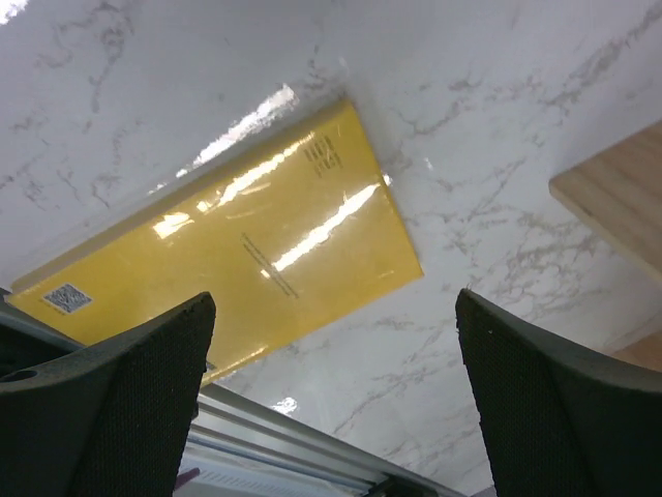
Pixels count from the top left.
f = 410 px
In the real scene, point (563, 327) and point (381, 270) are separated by 0.293 metres, point to point.
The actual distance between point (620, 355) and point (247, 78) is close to 0.598 metres.
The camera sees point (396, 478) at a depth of 0.641 metres.
